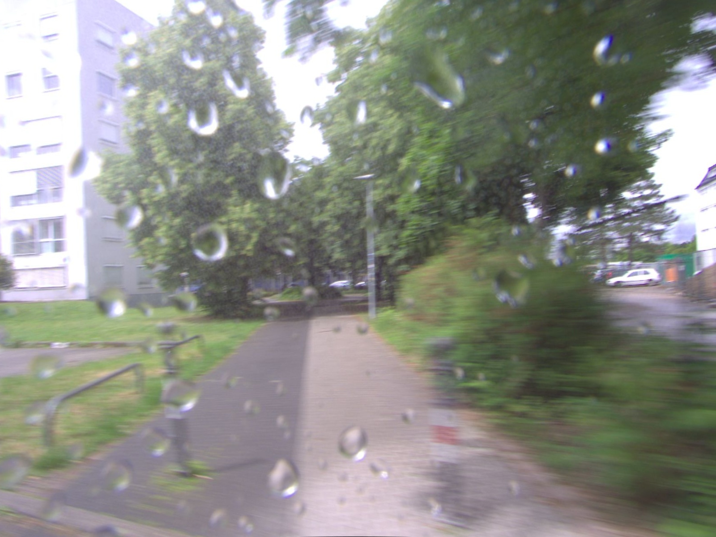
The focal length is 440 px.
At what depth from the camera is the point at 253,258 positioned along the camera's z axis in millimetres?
16081

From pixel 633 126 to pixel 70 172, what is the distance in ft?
106

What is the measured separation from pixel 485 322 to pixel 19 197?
34.9 m

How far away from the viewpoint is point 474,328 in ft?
16.2

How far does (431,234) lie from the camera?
11.3 metres

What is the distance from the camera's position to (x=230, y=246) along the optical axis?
15264 mm

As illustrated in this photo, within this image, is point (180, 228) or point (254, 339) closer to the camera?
point (254, 339)

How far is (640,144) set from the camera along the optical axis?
2645 millimetres

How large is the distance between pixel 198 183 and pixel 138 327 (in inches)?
198

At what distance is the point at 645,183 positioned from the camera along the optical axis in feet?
12.0

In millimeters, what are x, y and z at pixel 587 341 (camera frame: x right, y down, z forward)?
(2309, 706, 4422)

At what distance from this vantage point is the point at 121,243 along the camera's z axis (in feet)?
97.5

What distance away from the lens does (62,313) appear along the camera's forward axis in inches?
791

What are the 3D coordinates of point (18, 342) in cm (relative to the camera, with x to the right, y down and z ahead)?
(-883, 186, 1131)

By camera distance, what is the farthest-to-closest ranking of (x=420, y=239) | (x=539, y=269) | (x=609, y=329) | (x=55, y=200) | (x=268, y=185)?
1. (x=55, y=200)
2. (x=268, y=185)
3. (x=420, y=239)
4. (x=539, y=269)
5. (x=609, y=329)

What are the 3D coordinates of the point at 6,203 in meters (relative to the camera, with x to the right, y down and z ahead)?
(-23.40, -4.15, 29.07)

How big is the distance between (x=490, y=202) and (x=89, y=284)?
2508 centimetres

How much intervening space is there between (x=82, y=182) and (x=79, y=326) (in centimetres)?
1681

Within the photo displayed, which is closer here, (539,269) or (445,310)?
(539,269)

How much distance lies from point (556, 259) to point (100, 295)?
29.5 m

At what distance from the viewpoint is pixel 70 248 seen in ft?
90.6

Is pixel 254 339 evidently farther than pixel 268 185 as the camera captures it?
No

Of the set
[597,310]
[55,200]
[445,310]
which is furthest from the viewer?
[55,200]
